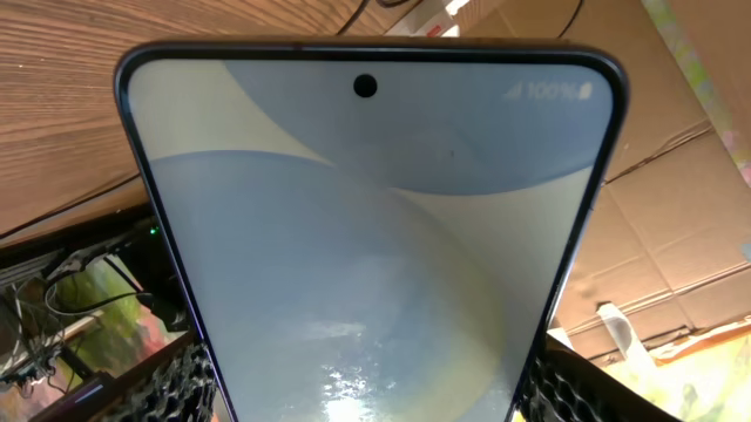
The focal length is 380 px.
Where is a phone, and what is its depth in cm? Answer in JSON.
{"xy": [373, 169], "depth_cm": 6.2}
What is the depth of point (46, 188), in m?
0.300
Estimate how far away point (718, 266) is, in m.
0.825
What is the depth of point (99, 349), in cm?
144.0
